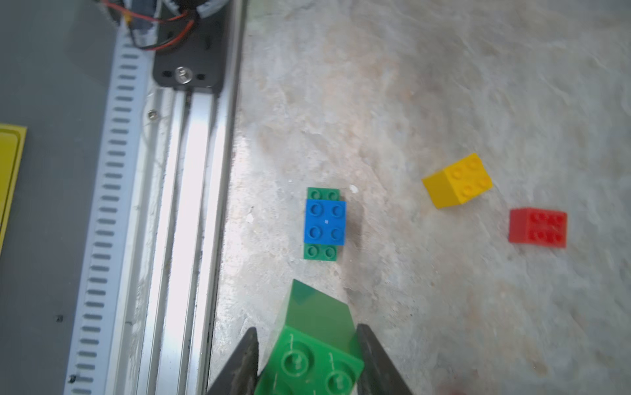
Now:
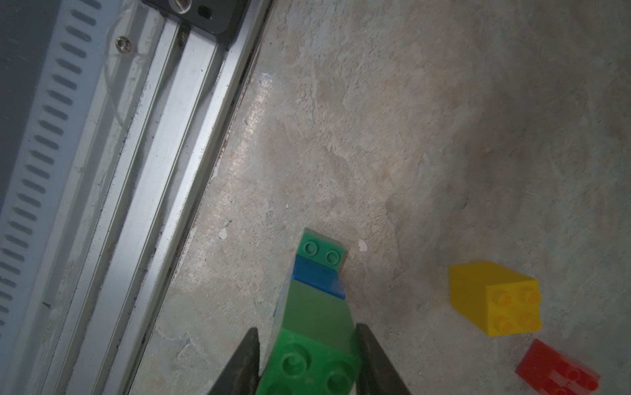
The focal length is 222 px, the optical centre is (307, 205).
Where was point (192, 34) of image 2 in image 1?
[194, 94]
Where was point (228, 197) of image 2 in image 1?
[246, 191]
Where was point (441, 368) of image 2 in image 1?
[451, 261]
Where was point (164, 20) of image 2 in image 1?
[175, 92]
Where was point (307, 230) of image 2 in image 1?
[309, 189]
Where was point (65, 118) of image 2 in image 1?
[120, 176]
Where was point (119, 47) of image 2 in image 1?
[150, 117]
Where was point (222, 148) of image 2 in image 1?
[233, 158]
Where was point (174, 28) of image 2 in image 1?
[182, 94]
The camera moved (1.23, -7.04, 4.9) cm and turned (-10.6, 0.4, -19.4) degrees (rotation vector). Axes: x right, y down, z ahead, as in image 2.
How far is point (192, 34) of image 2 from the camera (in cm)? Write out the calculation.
Match in image 1: (194, 94)
Lens distortion: small, but non-square pixels can throw off triangulation
Depth by eye ≈ 16.1 cm
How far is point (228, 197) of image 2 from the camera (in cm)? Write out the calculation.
Match in image 1: (246, 191)
Lens distortion: small
With the camera's turn undone = (246, 191) rotated by (10.6, -0.4, 19.4) degrees = (258, 129)
Parallax in y = 129 - 197 = -68 px
Pixels from centre = 129 - 205 = -76 px
Depth = (focal length * move down - pixels from centre * move ahead) / parallax = (222 * (-7.04) - (-76) * 4.9) / (-68) = (-1562.88 - (-372.4)) / (-68) = -1190.48 / (-68) = 17.5 cm
